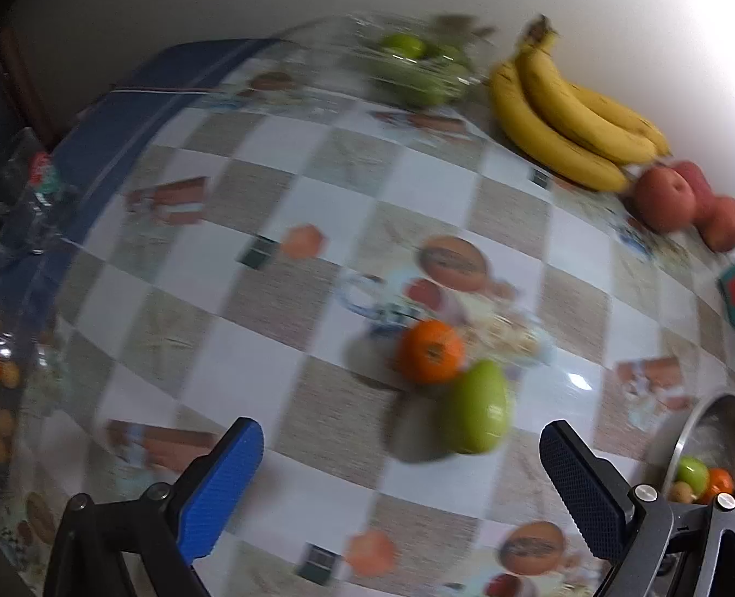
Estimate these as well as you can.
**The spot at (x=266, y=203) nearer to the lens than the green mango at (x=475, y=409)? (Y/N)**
N.

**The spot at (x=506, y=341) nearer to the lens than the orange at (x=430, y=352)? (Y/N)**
N.

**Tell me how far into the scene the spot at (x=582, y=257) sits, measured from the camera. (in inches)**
9.1 inches.

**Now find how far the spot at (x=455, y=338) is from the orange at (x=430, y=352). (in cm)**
1.8 centimetres.

